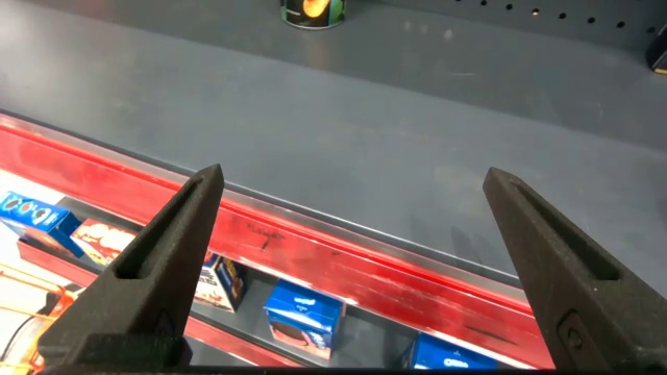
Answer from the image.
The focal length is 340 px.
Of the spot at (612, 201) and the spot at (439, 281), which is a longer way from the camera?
spot at (612, 201)
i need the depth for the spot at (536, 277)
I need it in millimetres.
92
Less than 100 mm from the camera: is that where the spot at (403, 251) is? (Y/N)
N
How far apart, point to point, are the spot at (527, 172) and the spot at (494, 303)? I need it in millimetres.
91
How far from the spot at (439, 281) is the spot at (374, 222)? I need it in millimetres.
43
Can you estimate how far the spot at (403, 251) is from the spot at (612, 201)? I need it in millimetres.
131
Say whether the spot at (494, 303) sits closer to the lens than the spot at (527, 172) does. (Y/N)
Y
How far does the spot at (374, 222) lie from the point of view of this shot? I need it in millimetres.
184
